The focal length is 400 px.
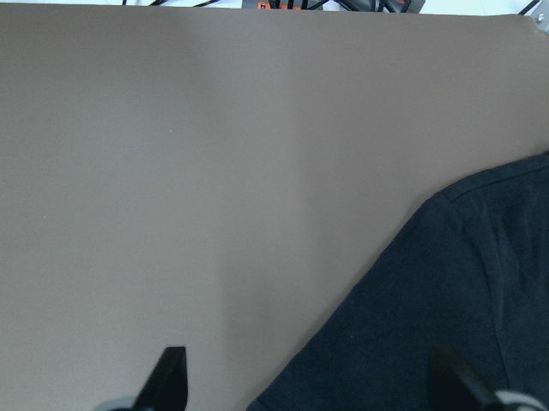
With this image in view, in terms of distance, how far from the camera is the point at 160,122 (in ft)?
1.099

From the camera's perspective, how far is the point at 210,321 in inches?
10.88

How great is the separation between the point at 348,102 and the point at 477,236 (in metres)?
0.161

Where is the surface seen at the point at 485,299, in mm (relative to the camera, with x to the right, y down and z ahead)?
(162, 71, 307)

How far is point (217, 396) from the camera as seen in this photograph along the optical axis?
0.256 m

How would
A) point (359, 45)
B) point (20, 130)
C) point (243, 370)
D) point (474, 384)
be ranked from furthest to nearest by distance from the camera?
point (359, 45) → point (20, 130) → point (243, 370) → point (474, 384)

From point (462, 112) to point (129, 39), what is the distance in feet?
1.049

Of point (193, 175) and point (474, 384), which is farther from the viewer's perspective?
point (193, 175)

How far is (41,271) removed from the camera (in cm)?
27.5

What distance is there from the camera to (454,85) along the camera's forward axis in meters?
0.393

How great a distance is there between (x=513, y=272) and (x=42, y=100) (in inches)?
16.07

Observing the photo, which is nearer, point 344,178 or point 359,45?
point 344,178

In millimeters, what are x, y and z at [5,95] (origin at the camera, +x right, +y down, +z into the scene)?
(-220, -92, 325)

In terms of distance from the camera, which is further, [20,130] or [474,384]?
[20,130]

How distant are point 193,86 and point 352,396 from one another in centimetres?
27.9

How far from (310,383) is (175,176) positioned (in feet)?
0.600

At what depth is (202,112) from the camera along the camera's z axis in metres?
0.344

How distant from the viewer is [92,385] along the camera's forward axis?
24.9cm

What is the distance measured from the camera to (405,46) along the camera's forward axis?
15.86 inches

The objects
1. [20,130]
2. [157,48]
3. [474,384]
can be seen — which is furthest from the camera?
[157,48]

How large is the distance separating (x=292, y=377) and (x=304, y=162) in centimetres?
16.9

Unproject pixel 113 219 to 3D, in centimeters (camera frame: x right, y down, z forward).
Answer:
(-12.0, 0.9, 29.7)

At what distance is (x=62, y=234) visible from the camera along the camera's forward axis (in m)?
0.287
